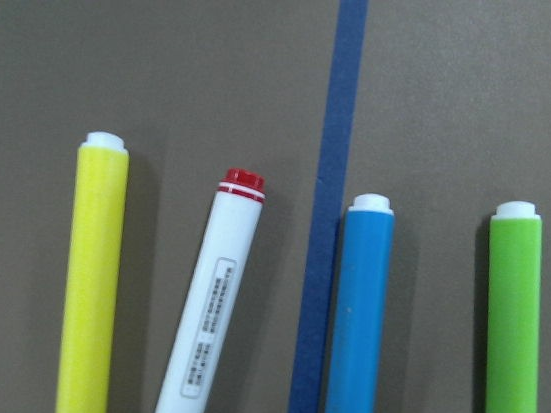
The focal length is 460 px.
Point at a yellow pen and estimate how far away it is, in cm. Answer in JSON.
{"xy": [90, 300], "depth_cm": 14.7}
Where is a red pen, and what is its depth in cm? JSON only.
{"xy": [208, 350], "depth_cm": 14.3}
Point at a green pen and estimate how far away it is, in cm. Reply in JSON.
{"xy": [514, 339], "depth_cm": 14.6}
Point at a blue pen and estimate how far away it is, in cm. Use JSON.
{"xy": [358, 329], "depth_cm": 14.4}
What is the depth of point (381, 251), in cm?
14.6
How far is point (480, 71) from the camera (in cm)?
16.3
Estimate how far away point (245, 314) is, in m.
0.158
